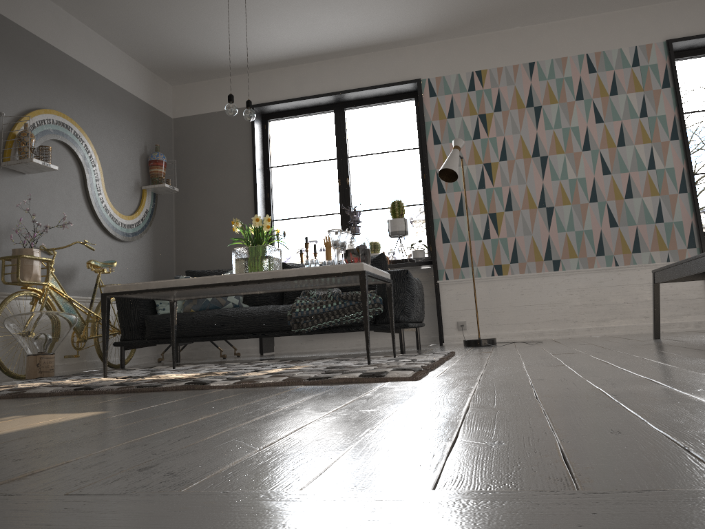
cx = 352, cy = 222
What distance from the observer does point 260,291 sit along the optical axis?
12.3 ft

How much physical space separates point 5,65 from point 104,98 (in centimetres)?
115

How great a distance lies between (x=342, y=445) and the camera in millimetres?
998

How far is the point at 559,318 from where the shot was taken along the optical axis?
5.46 metres

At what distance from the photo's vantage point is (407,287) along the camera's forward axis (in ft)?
13.8

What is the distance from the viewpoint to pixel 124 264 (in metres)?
5.62

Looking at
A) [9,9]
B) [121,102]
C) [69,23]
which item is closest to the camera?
[9,9]

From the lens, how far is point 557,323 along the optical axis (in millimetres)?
5461

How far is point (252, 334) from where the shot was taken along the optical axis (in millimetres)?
4354

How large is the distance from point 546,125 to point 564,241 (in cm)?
111

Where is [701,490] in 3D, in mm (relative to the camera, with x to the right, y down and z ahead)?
(358, 274, 625)

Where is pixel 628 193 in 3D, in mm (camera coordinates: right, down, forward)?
(2492, -261, 5490)

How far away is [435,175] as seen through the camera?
5.94 meters

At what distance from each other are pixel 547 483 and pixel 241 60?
6.10m

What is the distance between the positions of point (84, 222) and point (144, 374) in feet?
7.22

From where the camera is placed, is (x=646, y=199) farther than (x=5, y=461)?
Yes

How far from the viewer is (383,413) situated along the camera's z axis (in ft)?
4.42

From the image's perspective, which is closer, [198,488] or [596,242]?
[198,488]

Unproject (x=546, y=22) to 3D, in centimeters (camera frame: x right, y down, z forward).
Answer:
(188, -194, 590)

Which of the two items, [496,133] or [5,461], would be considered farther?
[496,133]

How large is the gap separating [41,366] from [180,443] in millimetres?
3222

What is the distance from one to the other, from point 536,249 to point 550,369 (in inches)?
139

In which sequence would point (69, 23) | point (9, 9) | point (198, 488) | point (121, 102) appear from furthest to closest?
point (121, 102)
point (69, 23)
point (9, 9)
point (198, 488)
